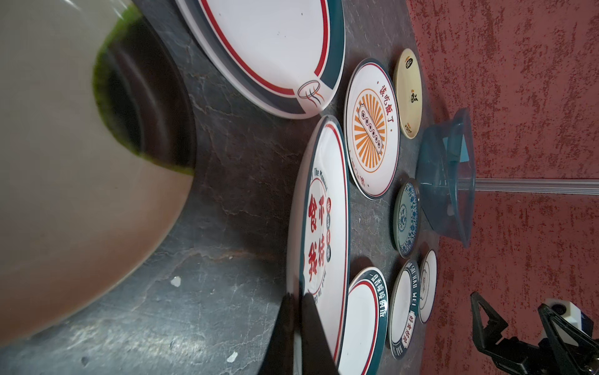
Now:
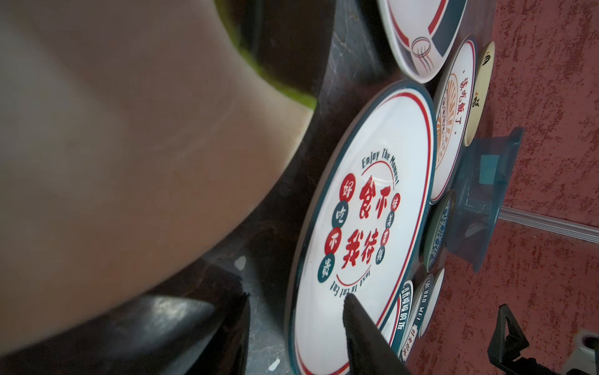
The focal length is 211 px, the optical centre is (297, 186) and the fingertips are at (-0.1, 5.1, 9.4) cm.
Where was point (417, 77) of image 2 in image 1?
[301, 116]
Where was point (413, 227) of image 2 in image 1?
[344, 222]
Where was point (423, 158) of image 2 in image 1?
[339, 165]
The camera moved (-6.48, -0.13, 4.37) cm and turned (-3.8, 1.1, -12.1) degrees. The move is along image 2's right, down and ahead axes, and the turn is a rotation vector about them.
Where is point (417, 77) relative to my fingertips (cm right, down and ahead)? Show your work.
In image 1: (301, 116)
Lens distortion: small
With the camera's turn undone = (301, 116) rotated by (3.8, -1.1, 12.1) degrees = (313, 102)
Disparity in x = 313 − 417 = -104 px
Pixels from centre = 313 − 297 = 16 px
Depth = (focal length × move right − pixels from centre × move ahead) ÷ disparity = (211 × (-6.48) − 16 × 4.37) ÷ (-104) = (-1367.28 − 69.92) ÷ (-104) = -1437.2 ÷ (-104) = 13.8 cm
Right of the camera ≈ 7.9 cm
Down from the camera ≈ -6.6 cm
From the fingertips = (right, down, depth) − fingertips = (7.9, -6.6, 13.8) − (-0.1, 5.1, 9.4) = (8.0, -11.7, 4.4) cm
Would the fingertips close on that exact spot? no
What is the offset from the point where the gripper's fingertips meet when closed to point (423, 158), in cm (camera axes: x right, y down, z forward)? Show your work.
In image 1: (339, 165)
Lens distortion: small
With the camera's turn undone = (339, 165) rotated by (3.8, -1.1, 12.1) degrees = (340, 160)
Disparity in x = 340 − 423 = -83 px
Pixels from centre = 340 − 297 = 43 px
Depth = (focal length × move right − pixels from centre × move ahead) ÷ disparity = (211 × (-6.48) − 43 × 4.37) ÷ (-83) = (-1367.28 − 187.91) ÷ (-83) = -1555.19 ÷ (-83) = 18.7 cm
Right of the camera ≈ 11.1 cm
Down from the camera ≈ -2.3 cm
From the fingertips = (right, down, depth) − fingertips = (11.1, -2.3, 18.7) − (-0.1, 5.1, 9.4) = (11.2, -7.4, 9.3) cm
Would the fingertips close on that exact spot? no
